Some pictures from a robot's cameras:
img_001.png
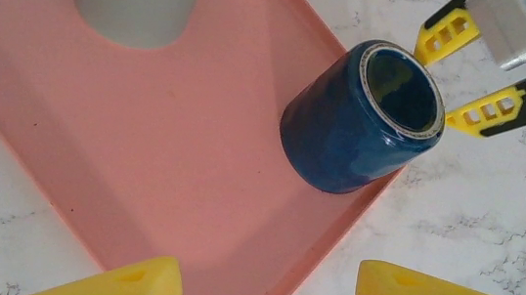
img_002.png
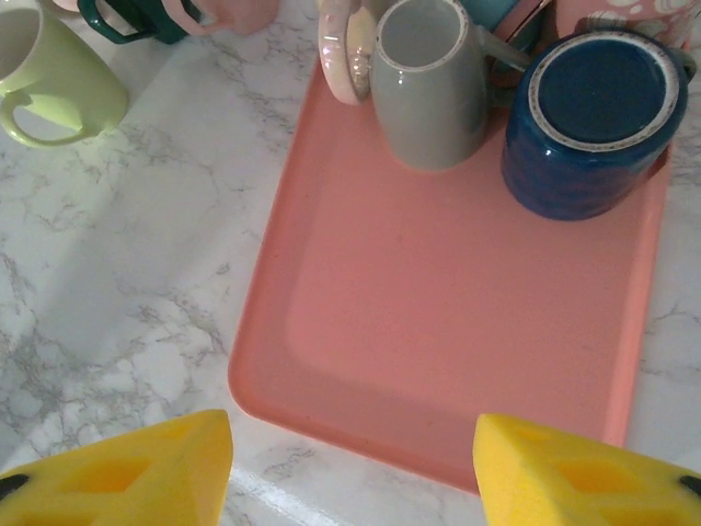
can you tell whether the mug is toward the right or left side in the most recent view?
right

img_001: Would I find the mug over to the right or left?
right

